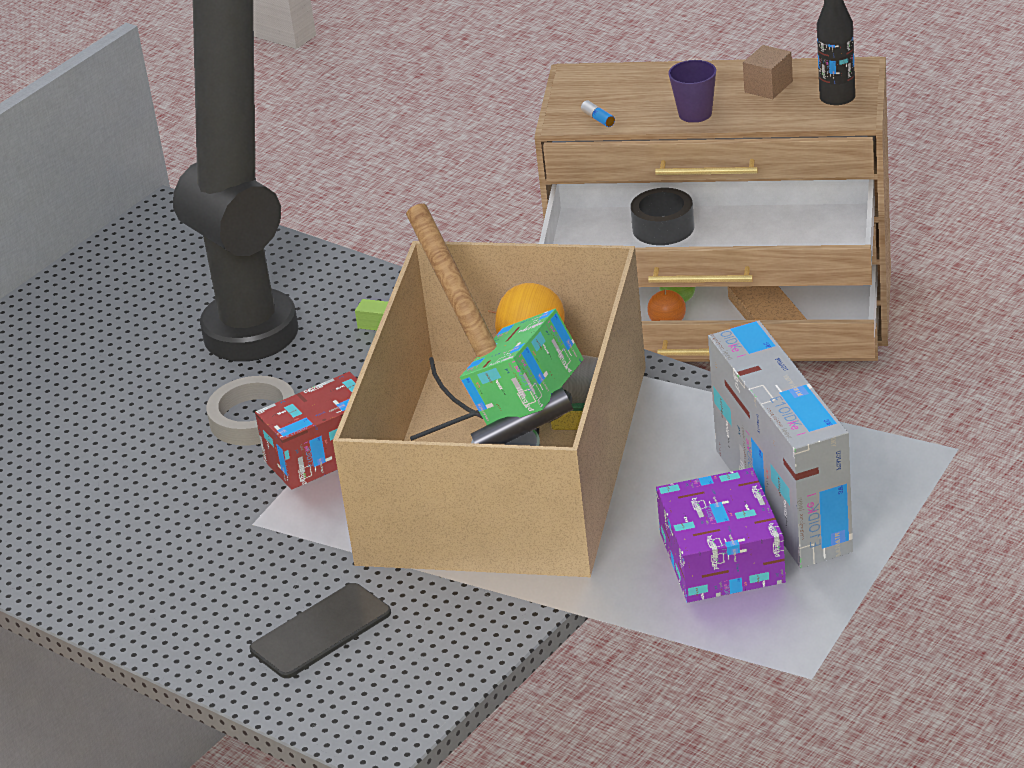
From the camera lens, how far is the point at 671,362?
3.238 metres

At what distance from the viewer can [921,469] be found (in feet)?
9.936

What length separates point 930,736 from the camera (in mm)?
4004

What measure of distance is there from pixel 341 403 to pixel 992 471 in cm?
168.2

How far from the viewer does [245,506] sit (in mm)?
3097

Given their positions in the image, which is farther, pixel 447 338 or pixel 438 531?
pixel 447 338

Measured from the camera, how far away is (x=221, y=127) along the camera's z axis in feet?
10.418

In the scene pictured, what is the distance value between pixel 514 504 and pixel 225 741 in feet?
4.542

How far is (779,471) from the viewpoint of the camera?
2.889 metres

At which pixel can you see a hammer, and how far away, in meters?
[476,330], 2.981 meters

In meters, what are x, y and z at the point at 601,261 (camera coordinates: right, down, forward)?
(0.102, -0.140, 3.151)

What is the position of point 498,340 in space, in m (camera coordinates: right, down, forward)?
(-0.015, -0.047, 2.997)

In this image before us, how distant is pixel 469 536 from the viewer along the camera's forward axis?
9.632ft

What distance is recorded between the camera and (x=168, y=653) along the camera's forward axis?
2907 mm

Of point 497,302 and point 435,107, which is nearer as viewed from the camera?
point 497,302

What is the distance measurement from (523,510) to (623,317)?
0.970ft

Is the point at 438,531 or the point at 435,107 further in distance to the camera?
the point at 435,107

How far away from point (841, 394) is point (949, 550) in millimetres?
450
